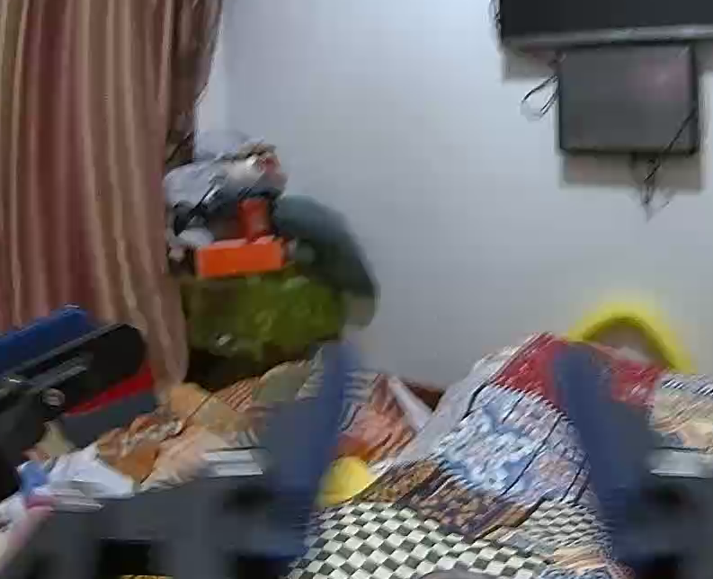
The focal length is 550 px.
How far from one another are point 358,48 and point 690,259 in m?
1.31

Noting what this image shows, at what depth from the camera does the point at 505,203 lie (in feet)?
5.38

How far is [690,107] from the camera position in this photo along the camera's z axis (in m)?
1.17

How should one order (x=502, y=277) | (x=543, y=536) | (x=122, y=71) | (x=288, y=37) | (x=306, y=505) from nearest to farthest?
(x=306, y=505), (x=543, y=536), (x=502, y=277), (x=122, y=71), (x=288, y=37)

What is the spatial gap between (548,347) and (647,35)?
0.89 meters

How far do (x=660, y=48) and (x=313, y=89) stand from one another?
127.0cm

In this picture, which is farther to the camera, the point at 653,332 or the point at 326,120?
the point at 326,120

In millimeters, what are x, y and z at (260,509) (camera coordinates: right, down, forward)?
(-15, 32, 77)

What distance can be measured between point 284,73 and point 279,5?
0.29 meters

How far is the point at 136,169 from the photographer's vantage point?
1.93m

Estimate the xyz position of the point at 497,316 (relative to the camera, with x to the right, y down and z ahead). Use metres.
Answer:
(0.452, 0.090, 1.756)

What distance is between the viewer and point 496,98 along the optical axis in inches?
61.94

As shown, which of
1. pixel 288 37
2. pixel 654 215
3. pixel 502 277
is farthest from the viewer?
pixel 288 37

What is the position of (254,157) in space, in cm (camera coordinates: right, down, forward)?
(-37.4, -46.3, 194.4)

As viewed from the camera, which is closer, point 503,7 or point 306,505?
point 306,505

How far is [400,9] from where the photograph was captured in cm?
170.4

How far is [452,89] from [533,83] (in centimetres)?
27.5

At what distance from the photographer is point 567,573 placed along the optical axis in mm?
451

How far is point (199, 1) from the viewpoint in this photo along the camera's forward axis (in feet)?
6.82

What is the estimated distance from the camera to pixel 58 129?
5.674ft

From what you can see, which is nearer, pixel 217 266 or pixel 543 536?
pixel 543 536

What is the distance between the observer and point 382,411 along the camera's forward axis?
124.3cm

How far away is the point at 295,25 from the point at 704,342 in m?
1.84
